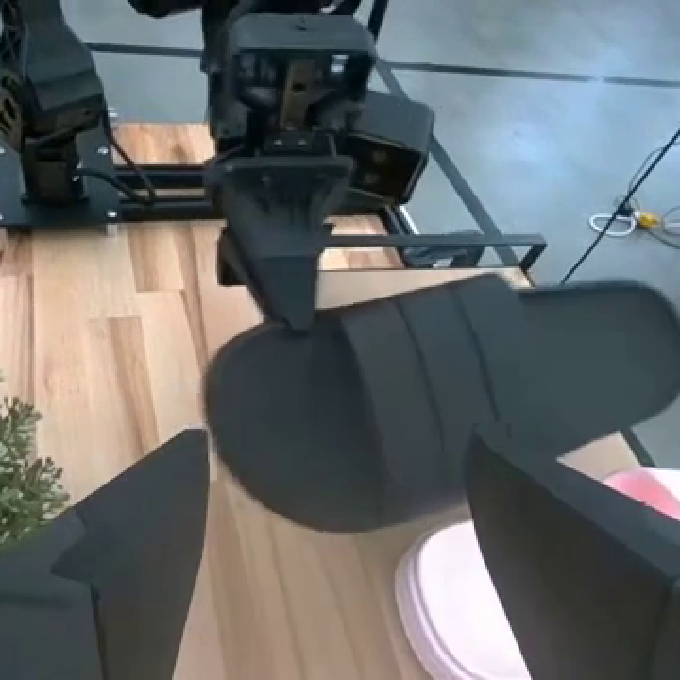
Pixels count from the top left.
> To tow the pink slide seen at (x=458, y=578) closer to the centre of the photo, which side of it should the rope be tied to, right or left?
left
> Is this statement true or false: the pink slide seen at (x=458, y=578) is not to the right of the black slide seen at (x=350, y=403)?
false
